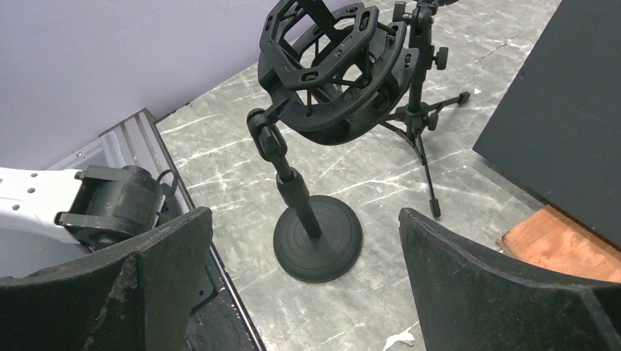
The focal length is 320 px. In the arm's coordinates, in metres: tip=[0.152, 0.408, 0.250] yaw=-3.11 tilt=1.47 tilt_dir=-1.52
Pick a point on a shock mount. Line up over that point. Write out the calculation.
Shock mount: pixel (346, 104)
Going straight down, the gripper lands at: (358, 312)
Offset right in the picture: about 0.025 m, after correcting for the viewing angle (in raw pixels, the point is left of the landing spot)
Offset up in the picture: about 0.055 m
Picture right, in the arm's axes = (cos(yaw), sin(yaw)) = (cos(-3.11), sin(-3.11)) = (-1.000, -0.032)
Picture up, in the arm's axes = (-sin(yaw), cos(yaw)) = (0.032, -1.000)
Move = offset right * picture right + offset up * picture up = 0.025 * (-1.000, -0.032) + 0.055 * (0.032, -1.000) = (-0.023, -0.056) m
Target = tip + move = (0.152, 0.408) + (-0.023, -0.056) = (0.129, 0.352) m
Distance to move = sqrt((-0.023)^2 + (-0.056)^2) = 0.061 m
Lined up before the move (within 0.02 m)? 0.061 >= 0.02, so no
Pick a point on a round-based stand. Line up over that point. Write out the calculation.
Round-based stand: pixel (320, 259)
Going straight down, the gripper lands at: (358, 312)
Offset right in the picture: about -0.038 m
Offset up in the picture: about 0.057 m
Picture right, in the arm's axes = (cos(yaw), sin(yaw)) = (cos(-3.11), sin(-3.11)) = (-1.000, -0.032)
Picture up, in the arm's axes = (-sin(yaw), cos(yaw)) = (0.032, -1.000)
Move = offset right * picture right + offset up * picture up = -0.038 * (-1.000, -0.032) + 0.057 * (0.032, -1.000) = (0.040, -0.056) m
Target = tip + move = (0.152, 0.408) + (0.040, -0.056) = (0.192, 0.352) m
Distance to move = sqrt(0.040^2 + (-0.056)^2) = 0.069 m
Lined up before the move (within 0.02 m)? 0.069 >= 0.02, so no
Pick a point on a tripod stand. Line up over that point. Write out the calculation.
Tripod stand: pixel (419, 115)
Going straight down, the gripper lands at: (358, 312)
Offset right in the picture: about 0.097 m
Offset up in the picture: about 0.205 m
Picture right, in the arm's axes = (cos(yaw), sin(yaw)) = (cos(-3.11), sin(-3.11)) = (-1.000, -0.032)
Picture up, in the arm's axes = (-sin(yaw), cos(yaw)) = (0.032, -1.000)
Move = offset right * picture right + offset up * picture up = 0.097 * (-1.000, -0.032) + 0.205 * (0.032, -1.000) = (-0.090, -0.208) m
Target = tip + move = (0.152, 0.408) + (-0.090, -0.208) = (0.062, 0.200) m
Distance to move = sqrt((-0.090)^2 + (-0.208)^2) = 0.227 m
Lined up before the move (within 0.02 m)? 0.227 >= 0.02, so no
